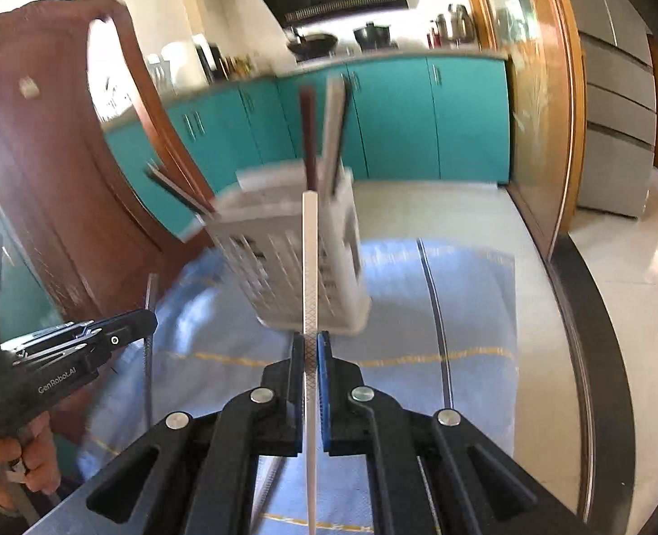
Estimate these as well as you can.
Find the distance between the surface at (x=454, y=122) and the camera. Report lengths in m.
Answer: About 1.219 m
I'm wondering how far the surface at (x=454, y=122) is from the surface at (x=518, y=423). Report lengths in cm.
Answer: About 137.0 cm
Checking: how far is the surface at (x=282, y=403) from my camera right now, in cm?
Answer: About 8.1 cm
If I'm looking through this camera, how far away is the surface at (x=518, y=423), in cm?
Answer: About 50.3 cm
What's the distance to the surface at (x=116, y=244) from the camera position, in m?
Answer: About 0.266 m
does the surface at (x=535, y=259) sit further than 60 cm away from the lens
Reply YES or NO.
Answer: YES
